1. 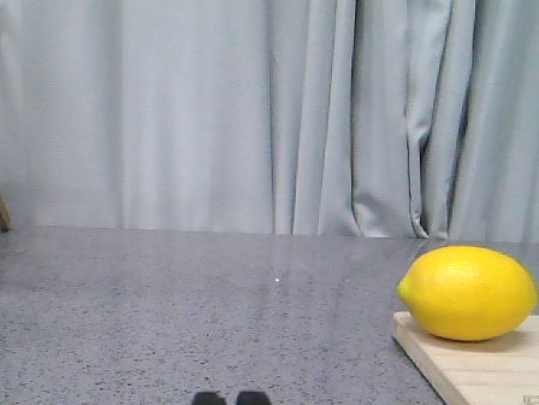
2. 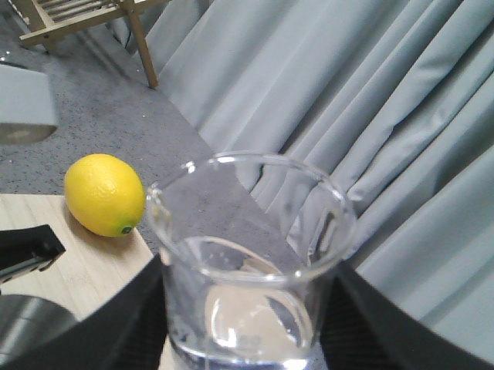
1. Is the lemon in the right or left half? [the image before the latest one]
right
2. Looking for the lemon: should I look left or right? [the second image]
left
